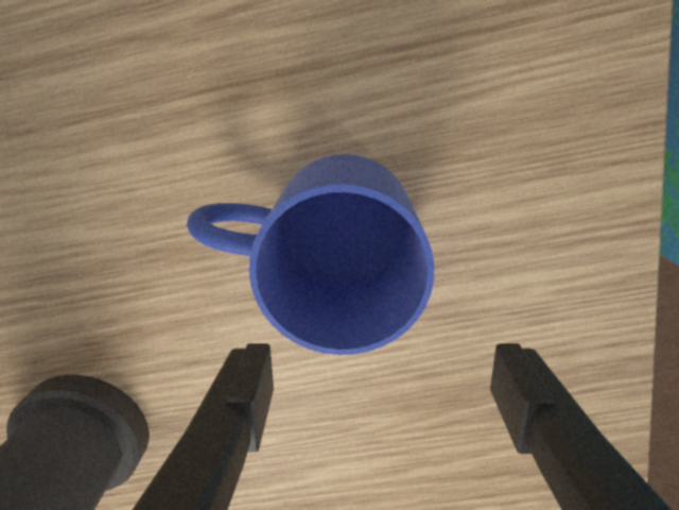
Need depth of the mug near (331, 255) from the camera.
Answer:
26.6 centimetres
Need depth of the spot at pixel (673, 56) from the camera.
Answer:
67.1 centimetres
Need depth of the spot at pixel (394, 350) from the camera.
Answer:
29.3 centimetres
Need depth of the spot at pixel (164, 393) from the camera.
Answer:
31.1 centimetres
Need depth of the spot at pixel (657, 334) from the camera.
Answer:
97.6 centimetres
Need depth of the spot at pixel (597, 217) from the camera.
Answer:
25.7 centimetres
